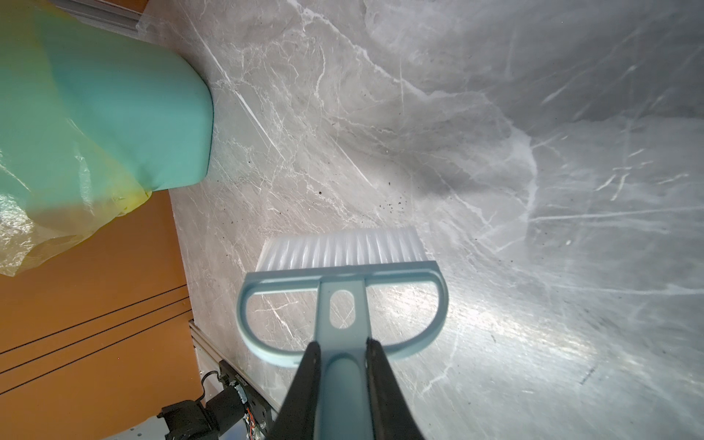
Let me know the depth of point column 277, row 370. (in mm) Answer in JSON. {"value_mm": 404}
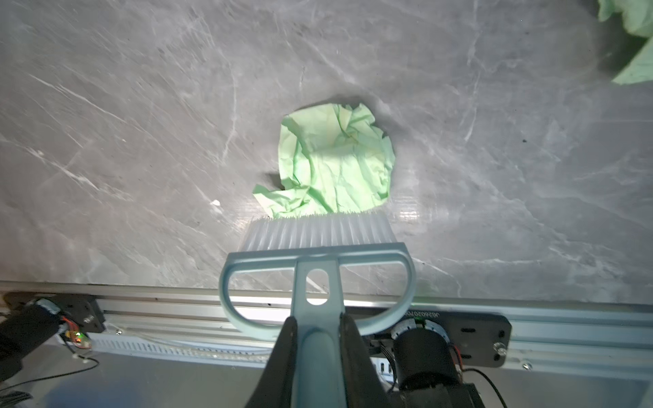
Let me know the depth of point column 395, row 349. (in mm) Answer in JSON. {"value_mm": 272}
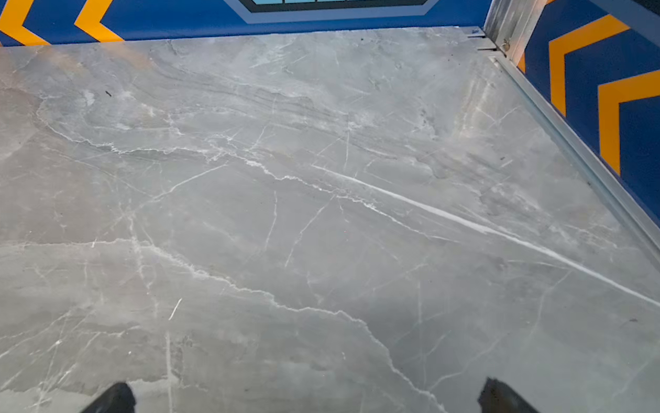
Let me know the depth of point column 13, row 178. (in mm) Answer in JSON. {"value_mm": 233}
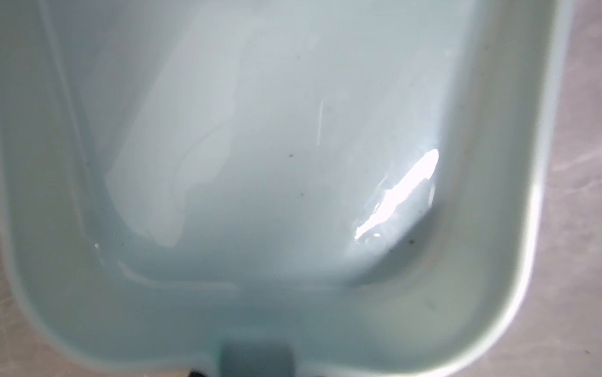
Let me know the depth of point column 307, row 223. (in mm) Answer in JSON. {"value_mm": 91}
